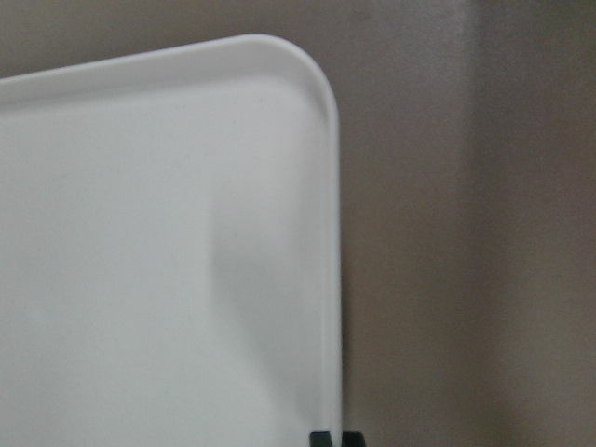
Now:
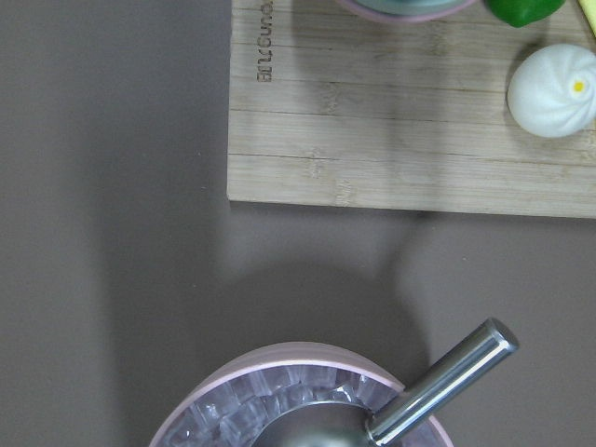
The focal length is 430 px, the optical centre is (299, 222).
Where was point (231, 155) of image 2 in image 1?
out of view
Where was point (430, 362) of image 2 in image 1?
out of view
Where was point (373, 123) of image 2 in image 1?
out of view
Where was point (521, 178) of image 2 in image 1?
out of view
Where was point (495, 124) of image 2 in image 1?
out of view
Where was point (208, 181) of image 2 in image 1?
out of view
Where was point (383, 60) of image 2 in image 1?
out of view
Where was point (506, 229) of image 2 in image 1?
out of view
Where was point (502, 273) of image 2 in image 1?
out of view
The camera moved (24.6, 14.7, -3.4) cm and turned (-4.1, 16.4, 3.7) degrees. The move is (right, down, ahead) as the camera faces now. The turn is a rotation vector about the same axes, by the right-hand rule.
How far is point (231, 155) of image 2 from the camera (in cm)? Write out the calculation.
Same point in image 1: out of view, so can't triangulate
Estimated depth: about 30.9 cm
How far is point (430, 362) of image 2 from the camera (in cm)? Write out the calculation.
Same point in image 1: out of view, so can't triangulate
Estimated depth: about 34.8 cm
